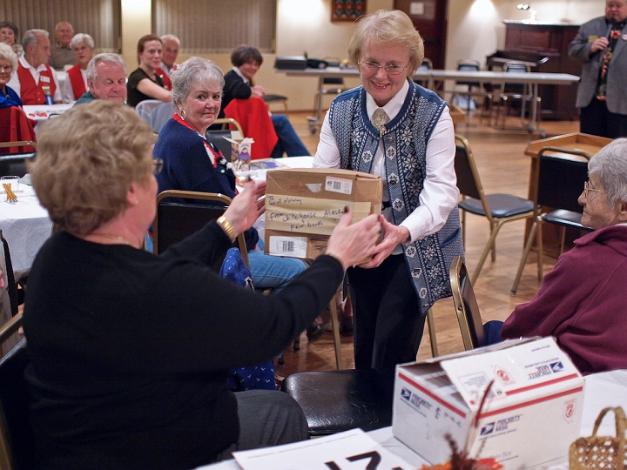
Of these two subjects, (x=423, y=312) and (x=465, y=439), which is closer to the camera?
(x=465, y=439)

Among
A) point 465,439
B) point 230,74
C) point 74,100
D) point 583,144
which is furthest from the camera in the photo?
point 74,100

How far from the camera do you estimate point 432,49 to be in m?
13.4

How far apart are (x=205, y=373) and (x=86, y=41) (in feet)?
20.8

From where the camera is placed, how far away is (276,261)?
9.72 feet

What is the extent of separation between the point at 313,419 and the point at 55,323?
87 cm

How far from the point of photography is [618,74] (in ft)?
19.0

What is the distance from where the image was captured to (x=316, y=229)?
5.69ft

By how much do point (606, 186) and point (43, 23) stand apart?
10242 mm

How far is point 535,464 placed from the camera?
1209 mm

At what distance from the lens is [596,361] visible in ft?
5.47

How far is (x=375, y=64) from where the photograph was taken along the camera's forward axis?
1.95m

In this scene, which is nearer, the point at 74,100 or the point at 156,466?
the point at 156,466

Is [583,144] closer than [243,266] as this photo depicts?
No

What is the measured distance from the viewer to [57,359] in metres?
1.18

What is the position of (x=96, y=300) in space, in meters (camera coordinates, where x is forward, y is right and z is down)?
(1.14, -0.35, 0.11)

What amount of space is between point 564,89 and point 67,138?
11421 mm

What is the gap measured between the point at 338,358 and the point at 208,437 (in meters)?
1.64

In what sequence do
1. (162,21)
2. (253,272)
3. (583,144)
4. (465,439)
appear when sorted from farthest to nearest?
(162,21) → (583,144) → (253,272) → (465,439)

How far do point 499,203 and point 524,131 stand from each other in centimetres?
665

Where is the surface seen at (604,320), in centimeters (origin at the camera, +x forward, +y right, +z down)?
(167, 69, 20)

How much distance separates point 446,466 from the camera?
112cm

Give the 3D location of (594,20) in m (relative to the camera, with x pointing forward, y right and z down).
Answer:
(6.16, 2.46, -1.88)
